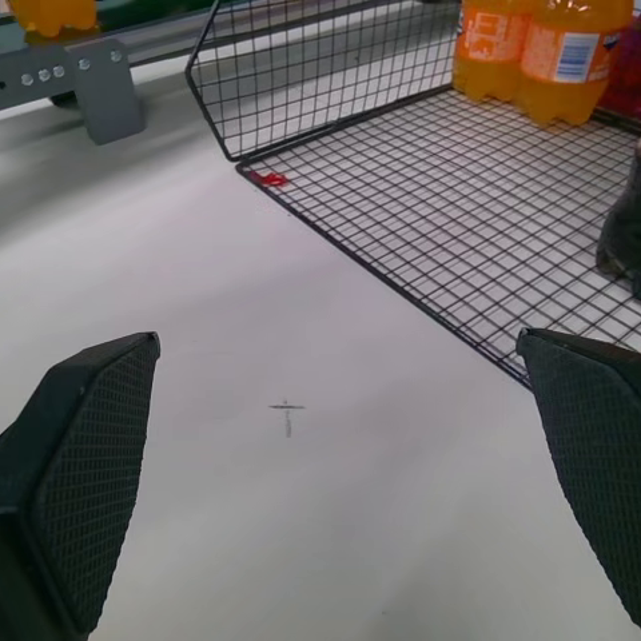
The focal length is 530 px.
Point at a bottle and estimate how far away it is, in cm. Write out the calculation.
Position in the image: (573, 34)
Edge pixels: (527, 44), (610, 70)
Size in the image = √((610 − 527)² + (70 − 44)²) = 87 px
Real size ≈ 5.9 cm
Distance = focal length × real size / size in the image = 530 × 5.9 / 87 = 35.9 cm
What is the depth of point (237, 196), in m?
0.341
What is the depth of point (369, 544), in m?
0.175
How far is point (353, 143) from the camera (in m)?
0.391
